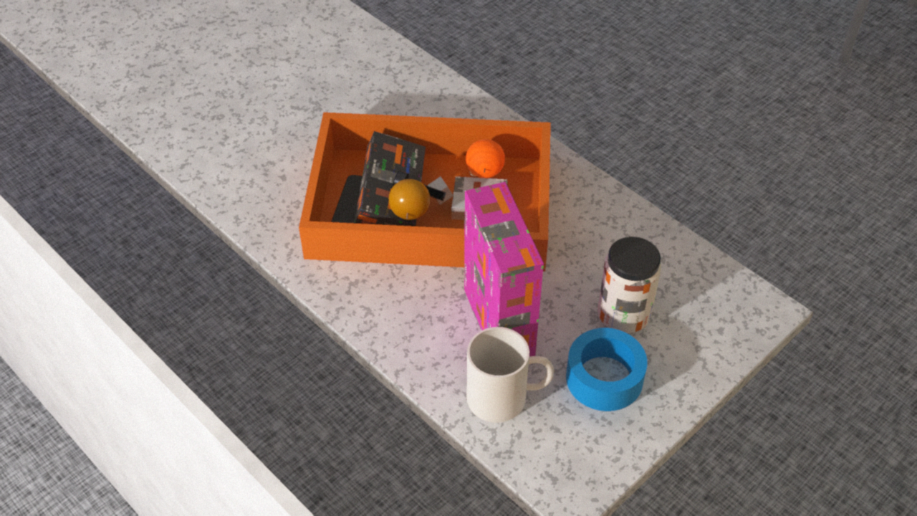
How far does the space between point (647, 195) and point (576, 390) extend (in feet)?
4.720

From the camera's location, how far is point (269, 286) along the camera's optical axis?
9.013 feet

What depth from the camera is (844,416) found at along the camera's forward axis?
2.506 metres

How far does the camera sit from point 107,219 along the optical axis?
2890mm

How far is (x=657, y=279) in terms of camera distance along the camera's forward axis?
1601 mm

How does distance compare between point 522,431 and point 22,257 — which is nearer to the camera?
point 522,431

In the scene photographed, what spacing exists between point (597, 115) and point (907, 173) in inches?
33.07

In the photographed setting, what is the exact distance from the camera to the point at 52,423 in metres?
2.493

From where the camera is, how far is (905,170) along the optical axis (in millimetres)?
3005

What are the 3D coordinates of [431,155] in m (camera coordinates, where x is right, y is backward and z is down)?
(-0.046, -1.919, -0.175)

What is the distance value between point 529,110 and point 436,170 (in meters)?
1.313

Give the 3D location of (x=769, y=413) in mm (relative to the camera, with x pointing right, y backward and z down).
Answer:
(694, -2510, 348)

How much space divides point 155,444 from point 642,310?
2.543 ft

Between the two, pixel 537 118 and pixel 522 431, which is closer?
pixel 522 431

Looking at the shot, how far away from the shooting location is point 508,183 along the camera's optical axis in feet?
6.153

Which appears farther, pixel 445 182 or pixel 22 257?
pixel 445 182

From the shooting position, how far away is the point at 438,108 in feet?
6.562
